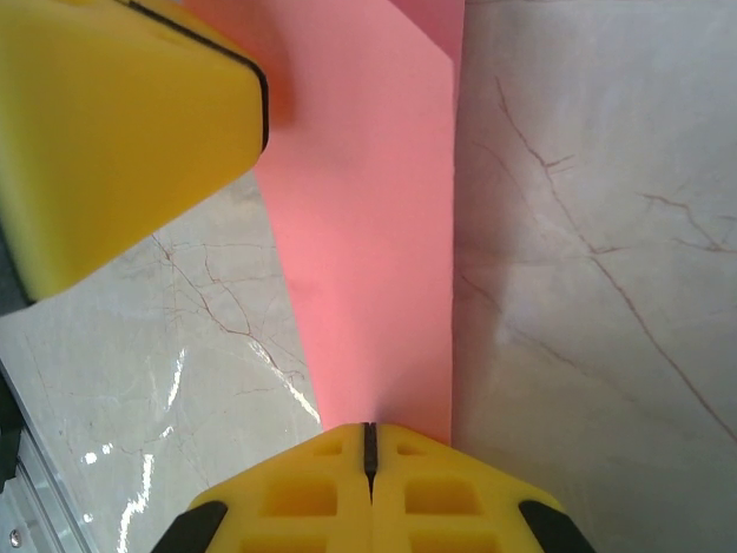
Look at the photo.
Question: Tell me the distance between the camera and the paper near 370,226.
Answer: It's roughly 7.9 centimetres from the lens.

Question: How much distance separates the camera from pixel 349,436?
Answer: Roughly 8.3 centimetres from the viewpoint.

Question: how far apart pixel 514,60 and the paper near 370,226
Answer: The distance is about 3.4 centimetres.

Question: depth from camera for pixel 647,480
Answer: Approximately 6.7 centimetres.

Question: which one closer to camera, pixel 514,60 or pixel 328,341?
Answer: pixel 514,60

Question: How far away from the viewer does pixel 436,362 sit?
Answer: Looks like 8.1 centimetres.

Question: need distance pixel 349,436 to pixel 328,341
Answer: I'd say 1.9 centimetres.

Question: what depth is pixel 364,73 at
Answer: That's 7.2 centimetres.

